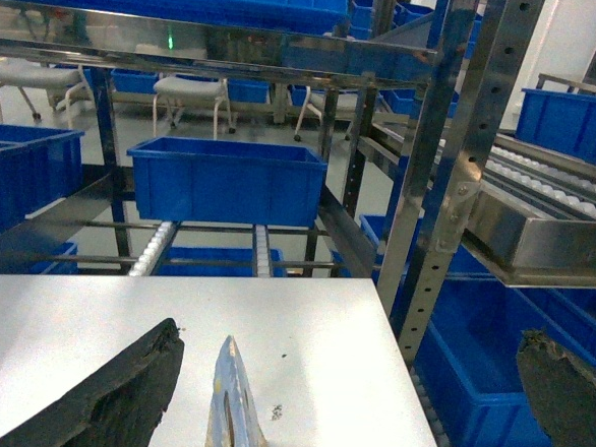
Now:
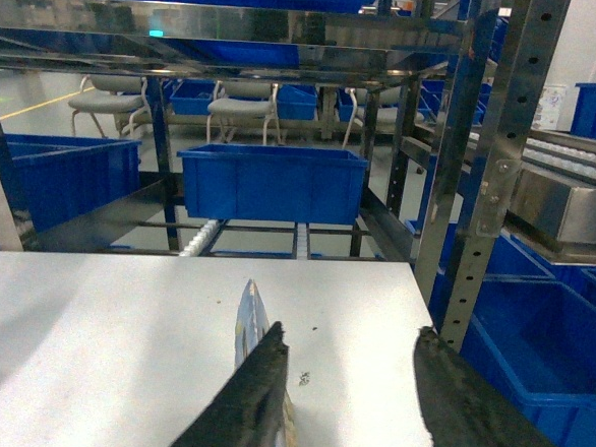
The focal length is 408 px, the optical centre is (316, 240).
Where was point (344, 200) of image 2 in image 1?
[303, 203]
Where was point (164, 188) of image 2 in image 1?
[111, 184]
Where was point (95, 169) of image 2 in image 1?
[32, 166]
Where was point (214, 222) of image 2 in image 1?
[168, 225]
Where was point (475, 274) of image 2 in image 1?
[433, 286]
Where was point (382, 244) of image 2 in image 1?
[340, 246]
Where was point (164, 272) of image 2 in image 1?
[120, 297]
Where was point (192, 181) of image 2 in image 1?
[144, 181]
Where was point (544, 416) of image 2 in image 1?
[491, 414]
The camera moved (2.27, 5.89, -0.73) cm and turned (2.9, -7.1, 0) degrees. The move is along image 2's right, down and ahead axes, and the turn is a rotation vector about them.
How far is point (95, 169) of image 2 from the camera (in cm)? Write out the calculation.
In image 1: (32, 166)
Lens distortion: small
Without the rotation = (32, 166) rotated by (-2.9, 7.1, 0) degrees = (103, 192)
Parallax in y = 192 - 169 = 23 px
Pixels from centre = 192 - 240 = -48 px
Depth = (focal length × move down - pixels from centre × move ahead) / parallax = (408 × 5.89 - (-48) × (-0.73)) / 23 = (2403.12 - 35.04) / 23 = 2368.08 / 23 = 103.0 cm
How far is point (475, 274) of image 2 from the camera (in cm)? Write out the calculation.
In image 1: (433, 286)
Lens distortion: small
Without the rotation = (433, 286) rotated by (-2.9, 7.1, 0) degrees = (491, 310)
Parallax in y = 310 - 274 = 36 px
Pixels from centre = 310 - 240 = 70 px
Depth = (focal length × move down - pixels from centre × move ahead) / parallax = (408 × 5.89 - 70 × (-0.73)) / 36 = (2403.12 - (-51.1)) / 36 = 2454.22 / 36 = 68.2 cm
